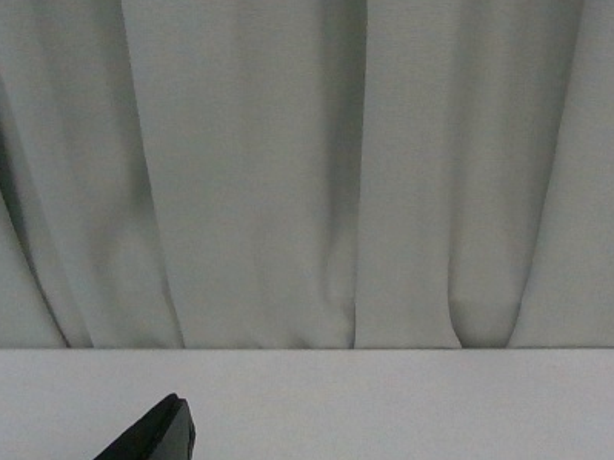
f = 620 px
point-to-point distance the tabletop at (x=423, y=454)–the surface at (x=547, y=191) (mm) ... 197
distance between the surface at (x=448, y=125) and the surface at (x=496, y=390) (mm) ... 215
Distance (the surface at (x=567, y=34), the surface at (x=528, y=70)) (mm) ... 29
front-most of the surface at (x=528, y=70), the surface at (x=496, y=390) ... surface at (x=528, y=70)
